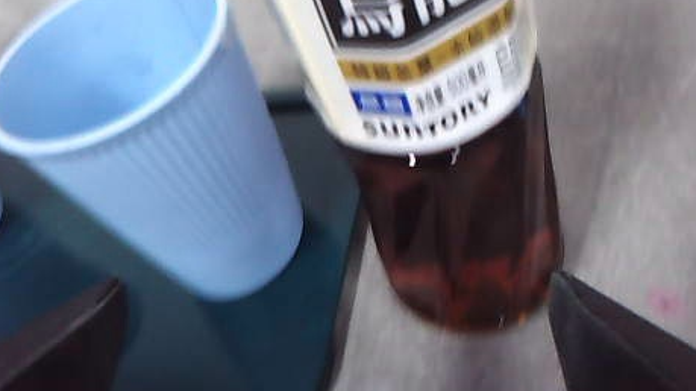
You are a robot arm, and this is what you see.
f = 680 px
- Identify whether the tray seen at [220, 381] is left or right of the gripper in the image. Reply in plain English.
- To grasp the tray seen at [220, 381], the jaws have to slide left.
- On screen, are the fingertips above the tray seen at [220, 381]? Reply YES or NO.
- YES.
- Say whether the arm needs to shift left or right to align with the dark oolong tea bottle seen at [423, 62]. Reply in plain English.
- With respect to the fingers, the dark oolong tea bottle seen at [423, 62] is located on the right.
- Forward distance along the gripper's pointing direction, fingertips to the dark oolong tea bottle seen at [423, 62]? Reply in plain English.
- The fingertips would come level with the dark oolong tea bottle seen at [423, 62] after a forward move of 2.1 inches.
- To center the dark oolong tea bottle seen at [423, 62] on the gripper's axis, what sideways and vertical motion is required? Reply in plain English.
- The sideways and vertical offset from the gripper's axis to the dark oolong tea bottle seen at [423, 62] is 0.8 inches right and 1.2 inches up.
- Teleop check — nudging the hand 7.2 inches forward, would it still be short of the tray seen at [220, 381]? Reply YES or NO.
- NO
